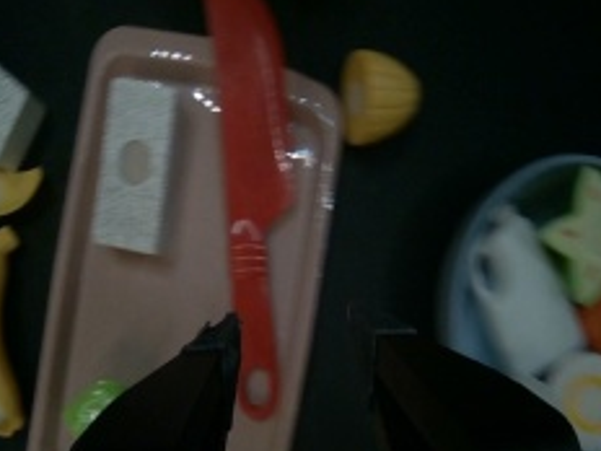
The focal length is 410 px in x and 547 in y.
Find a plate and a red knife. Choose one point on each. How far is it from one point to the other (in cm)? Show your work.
Plate: at (112, 312), depth ~ 23.9 cm
Red knife: at (244, 37), depth ~ 22.1 cm
Offset in the image plane ~ 13.8 cm
Depth offset = 23.9 - 22.1 = 1.8 cm
Straight-line distance = sqrt(offset in the image plane**2 + depth offset**2) = sqrt(13.8**2 + 1.8**2) = 13.9 cm
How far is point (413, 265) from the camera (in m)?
0.239
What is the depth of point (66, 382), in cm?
24.1
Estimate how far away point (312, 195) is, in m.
0.237
